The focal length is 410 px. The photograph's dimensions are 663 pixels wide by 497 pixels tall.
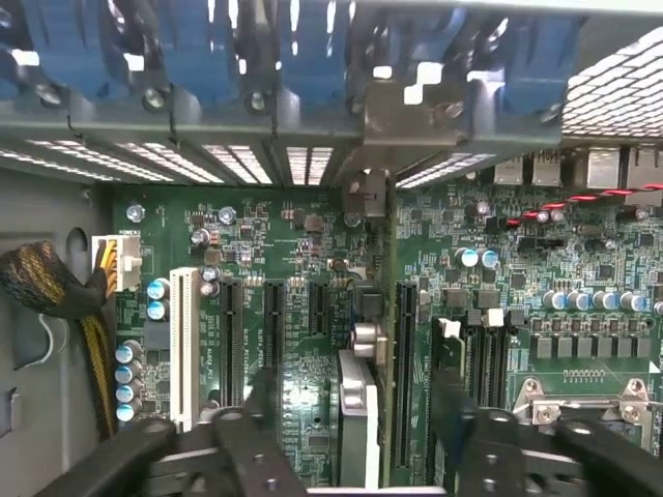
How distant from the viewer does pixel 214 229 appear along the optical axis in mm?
193

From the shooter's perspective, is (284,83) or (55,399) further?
(55,399)

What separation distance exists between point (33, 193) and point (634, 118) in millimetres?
213

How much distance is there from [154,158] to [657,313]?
246 millimetres

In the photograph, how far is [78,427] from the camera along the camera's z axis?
174 mm

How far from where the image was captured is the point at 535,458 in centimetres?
8.6

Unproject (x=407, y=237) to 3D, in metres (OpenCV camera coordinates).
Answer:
(0.038, -0.008, 0.199)

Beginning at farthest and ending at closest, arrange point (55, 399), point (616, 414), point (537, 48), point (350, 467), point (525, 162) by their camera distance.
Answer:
1. point (616, 414)
2. point (525, 162)
3. point (55, 399)
4. point (350, 467)
5. point (537, 48)

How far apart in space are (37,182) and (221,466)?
0.124m

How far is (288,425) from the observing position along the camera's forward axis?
0.200 m

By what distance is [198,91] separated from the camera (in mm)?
77

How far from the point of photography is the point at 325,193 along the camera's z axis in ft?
0.642

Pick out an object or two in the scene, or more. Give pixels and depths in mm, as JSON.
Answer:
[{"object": "gpu", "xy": [357, 425], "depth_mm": 130}]

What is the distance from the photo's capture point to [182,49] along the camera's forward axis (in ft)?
0.224

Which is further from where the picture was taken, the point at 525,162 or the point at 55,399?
the point at 525,162

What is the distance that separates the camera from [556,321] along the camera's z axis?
20.5 cm

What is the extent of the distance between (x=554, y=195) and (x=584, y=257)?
3.6cm

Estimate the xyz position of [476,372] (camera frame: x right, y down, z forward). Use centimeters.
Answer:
(7.2, 5.9, 20.1)
